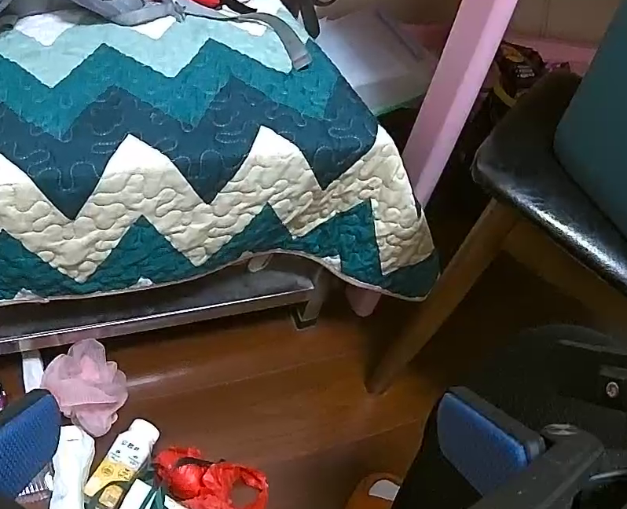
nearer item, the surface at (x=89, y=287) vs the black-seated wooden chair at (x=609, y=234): the black-seated wooden chair at (x=609, y=234)
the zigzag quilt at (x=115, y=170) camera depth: 543 mm
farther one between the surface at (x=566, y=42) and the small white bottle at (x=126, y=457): the surface at (x=566, y=42)
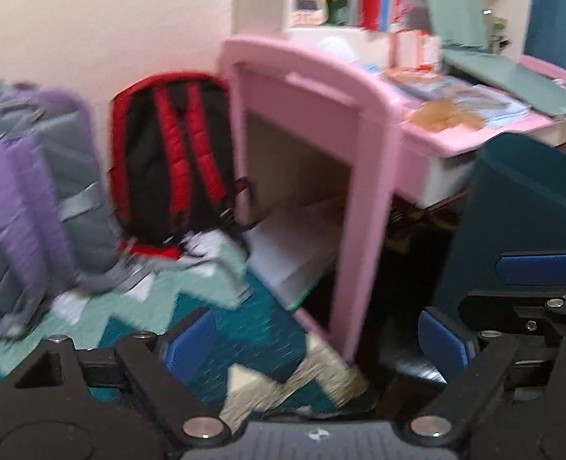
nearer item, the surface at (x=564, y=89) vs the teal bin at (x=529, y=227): the teal bin at (x=529, y=227)
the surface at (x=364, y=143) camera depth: 508 mm
